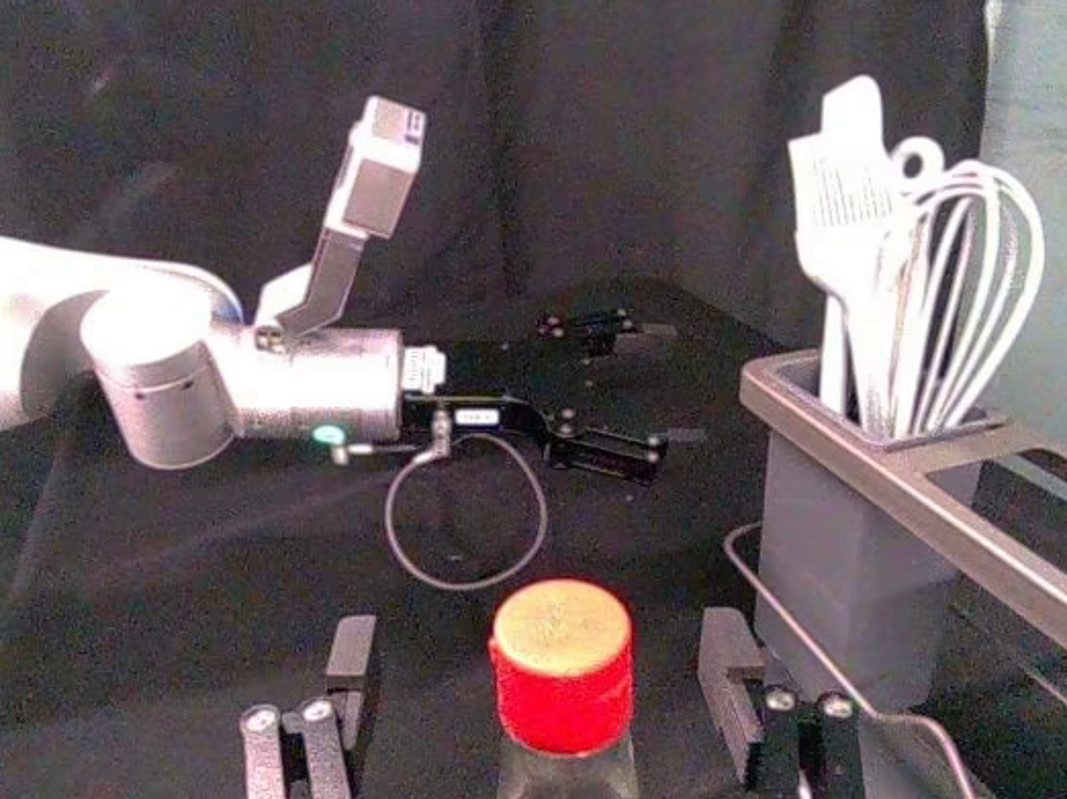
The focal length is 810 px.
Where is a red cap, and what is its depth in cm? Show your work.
Pixel: (561, 638)
Edges: (560, 581), (560, 753)
Apparent size = 753 - 581 = 172 px
Real size ≈ 3.4 cm
Distance = focal length * real size / apparent size = 810 * 3.4 / 172 = 16.0 cm
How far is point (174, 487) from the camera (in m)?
0.55
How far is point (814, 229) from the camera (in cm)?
26.3
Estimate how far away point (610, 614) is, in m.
0.17
